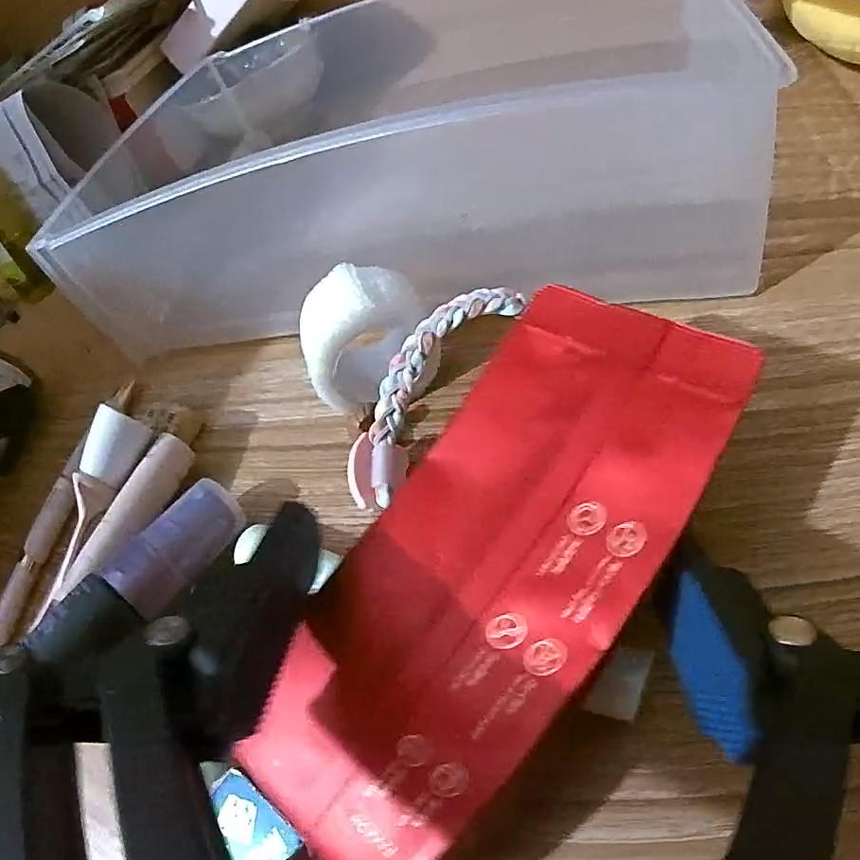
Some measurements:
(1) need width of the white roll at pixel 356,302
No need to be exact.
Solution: Looks like 3 centimetres.
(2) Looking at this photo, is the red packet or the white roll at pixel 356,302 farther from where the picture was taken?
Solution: I'd go with the white roll.
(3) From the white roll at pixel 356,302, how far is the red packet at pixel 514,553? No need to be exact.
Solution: I get 8 centimetres.
